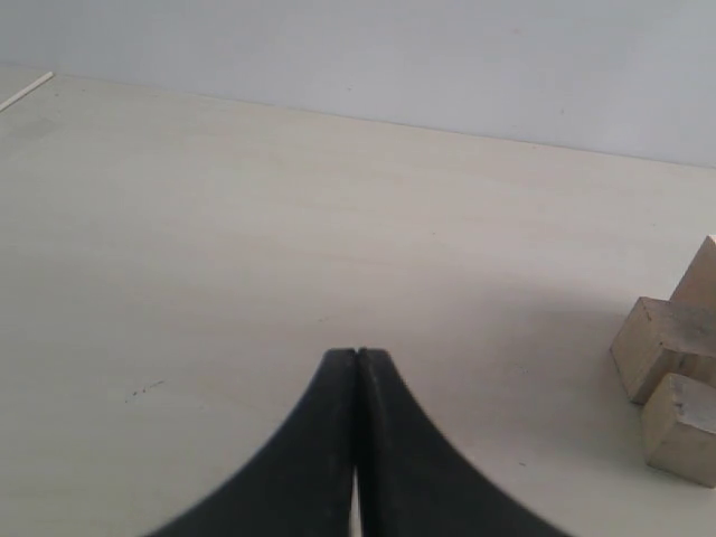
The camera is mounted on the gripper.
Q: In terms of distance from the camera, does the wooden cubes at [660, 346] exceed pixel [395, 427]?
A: yes
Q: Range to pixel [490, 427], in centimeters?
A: 32.6
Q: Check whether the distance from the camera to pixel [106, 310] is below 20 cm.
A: no
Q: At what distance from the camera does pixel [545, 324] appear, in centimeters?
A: 40.7
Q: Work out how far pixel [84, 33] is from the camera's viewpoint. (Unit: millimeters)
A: 646
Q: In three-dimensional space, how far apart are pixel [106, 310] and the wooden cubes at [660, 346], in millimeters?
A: 349
